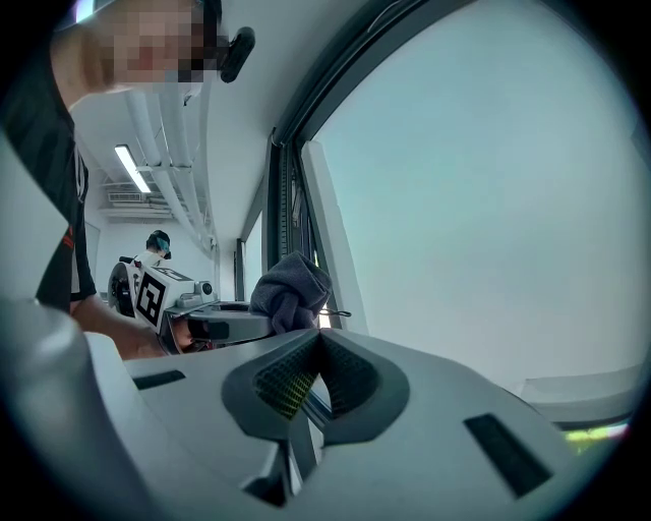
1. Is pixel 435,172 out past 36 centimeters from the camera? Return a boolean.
False
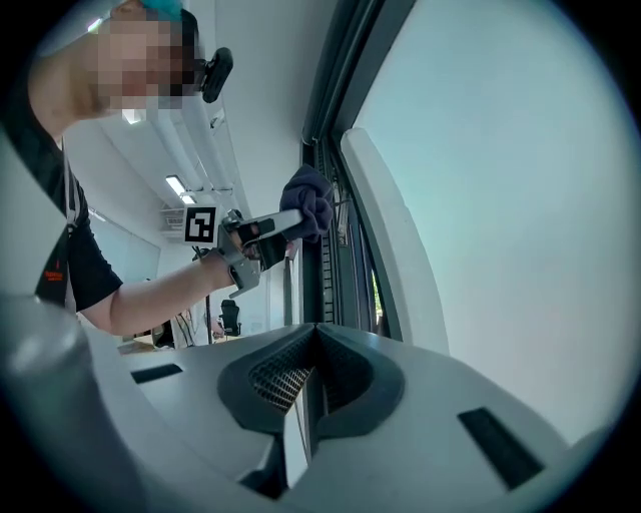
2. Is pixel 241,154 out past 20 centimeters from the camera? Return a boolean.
True
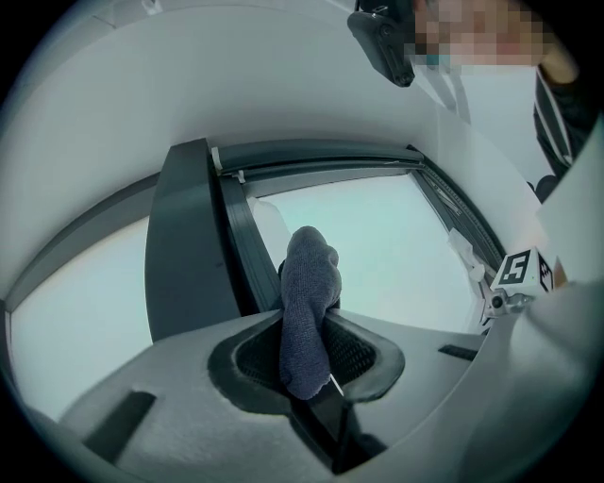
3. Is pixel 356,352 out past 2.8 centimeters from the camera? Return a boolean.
True
